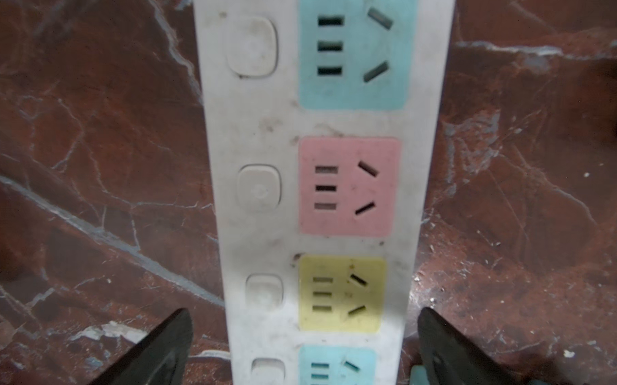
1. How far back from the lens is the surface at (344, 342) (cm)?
10.0
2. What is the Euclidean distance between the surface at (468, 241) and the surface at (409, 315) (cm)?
5.0
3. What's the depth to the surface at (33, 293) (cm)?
13.6
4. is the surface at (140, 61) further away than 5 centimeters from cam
yep
